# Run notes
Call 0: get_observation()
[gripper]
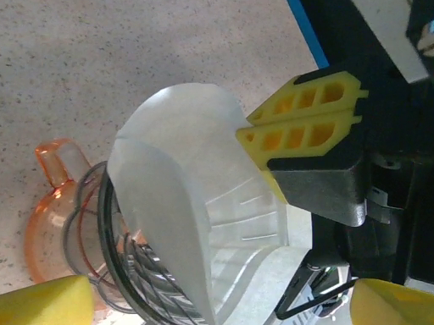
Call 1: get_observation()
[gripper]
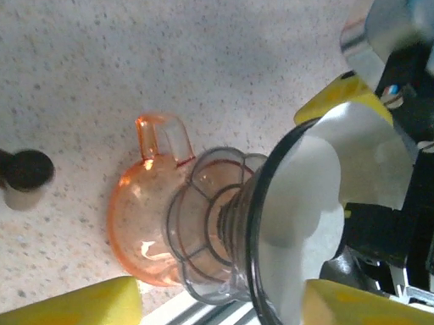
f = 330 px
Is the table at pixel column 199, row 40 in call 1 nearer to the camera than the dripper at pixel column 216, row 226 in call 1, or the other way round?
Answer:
the dripper
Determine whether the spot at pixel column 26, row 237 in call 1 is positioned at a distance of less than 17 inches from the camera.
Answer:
yes
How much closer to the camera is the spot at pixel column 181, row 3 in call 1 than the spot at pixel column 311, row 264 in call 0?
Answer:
4.0 inches
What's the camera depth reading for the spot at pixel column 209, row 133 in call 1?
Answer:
~12.2 inches
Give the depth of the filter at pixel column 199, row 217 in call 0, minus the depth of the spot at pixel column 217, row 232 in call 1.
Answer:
-2.6 inches
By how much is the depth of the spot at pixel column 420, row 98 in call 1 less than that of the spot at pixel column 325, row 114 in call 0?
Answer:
1.9 inches
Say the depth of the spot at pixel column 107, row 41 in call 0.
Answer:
~12.9 inches
